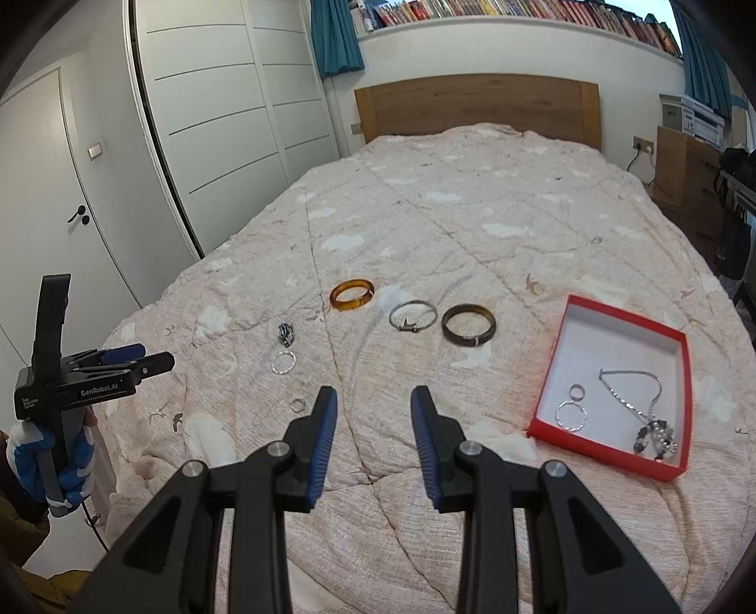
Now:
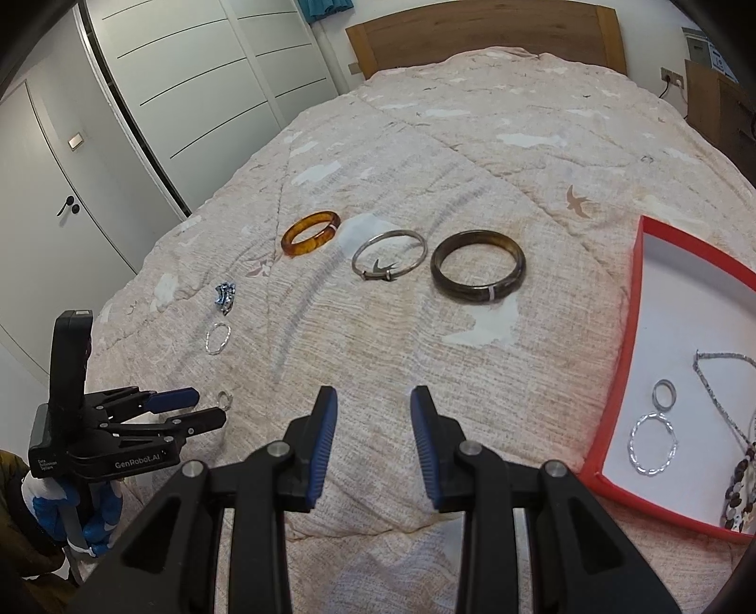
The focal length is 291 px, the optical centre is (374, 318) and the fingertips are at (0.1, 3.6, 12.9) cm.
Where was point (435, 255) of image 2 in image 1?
[443, 318]
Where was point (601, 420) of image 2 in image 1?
[537, 403]
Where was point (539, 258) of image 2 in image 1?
[504, 321]
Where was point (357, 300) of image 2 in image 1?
[397, 342]
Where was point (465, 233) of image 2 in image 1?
[460, 305]
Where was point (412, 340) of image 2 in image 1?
[435, 364]
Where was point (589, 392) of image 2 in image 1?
[530, 390]
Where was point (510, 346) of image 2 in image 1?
[487, 368]
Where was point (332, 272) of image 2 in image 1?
[377, 324]
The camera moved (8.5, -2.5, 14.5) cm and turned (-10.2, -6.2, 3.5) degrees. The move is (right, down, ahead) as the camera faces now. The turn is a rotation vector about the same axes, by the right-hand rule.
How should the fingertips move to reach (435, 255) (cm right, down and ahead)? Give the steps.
Same point in image 1: (443, 318)
Lens distortion: small
With the camera's turn undone = (443, 318) rotated by (10.2, 6.2, -3.5) degrees = (477, 259)
Shift in x = 477 - 435 = 42 px
Pixels from centre = 477 - 374 = 103 px
Depth = (focal length · move right - pixels from centre · move ahead) / shift = (291 · 8.5 - 103 · 14.5) / 42 = (2473.5 - 1493.5) / 42 = 980 / 42 = 23.3 cm
Right of the camera ≈ 5.1 cm
Down from the camera ≈ -5.3 cm
Offset = (right, down, depth) - fingertips = (5.1, -5.3, 23.3) - (0.1, 3.6, 12.9) = (5.0, -8.9, 10.4) cm
Is that point where the fingertips would close? no
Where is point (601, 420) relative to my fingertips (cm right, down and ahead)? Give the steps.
Same point in image 1: (537, 403)
Lens distortion: too large to triangulate
Estimated depth ≈ 11.9 cm
Right of the camera ≈ 12.8 cm
Down from the camera ≈ 5.7 cm
Offset = (right, down, depth) - fingertips = (12.8, 5.7, 11.9) - (0.1, 3.6, 12.9) = (12.7, 2.1, -1.0) cm
Is that point where the fingertips would close? no
